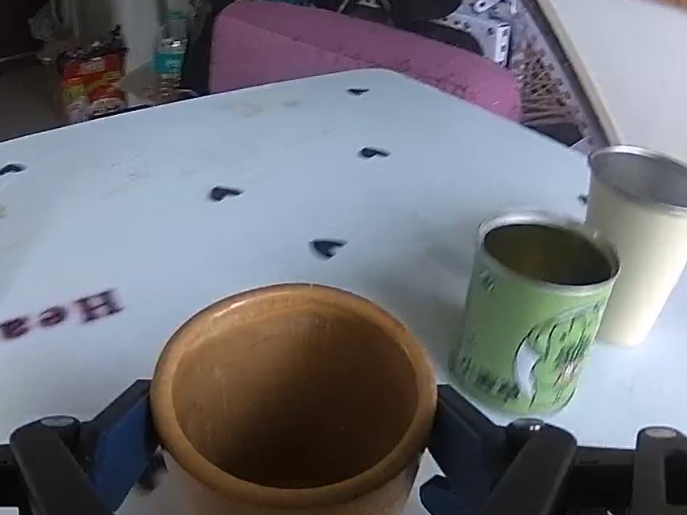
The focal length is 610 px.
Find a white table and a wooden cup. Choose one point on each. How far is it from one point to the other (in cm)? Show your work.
White table: pixel (215, 165), depth ≈ 52.0 cm
Wooden cup: pixel (292, 424), depth ≈ 16.5 cm
Difference in the image plane ≈ 14.1 cm
Depth difference = 52.0 - 16.5 = 35.5 cm
Straight-line distance = sqrt(difference in the image plane^2 + depth difference^2) = sqrt(14.1^2 + 35.5^2) = 38.2 cm
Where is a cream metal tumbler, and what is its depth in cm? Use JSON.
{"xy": [645, 254], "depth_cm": 27.8}
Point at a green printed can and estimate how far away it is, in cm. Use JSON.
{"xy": [539, 319], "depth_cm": 24.7}
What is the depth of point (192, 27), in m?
1.95
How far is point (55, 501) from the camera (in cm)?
7.4
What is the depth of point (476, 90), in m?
0.73
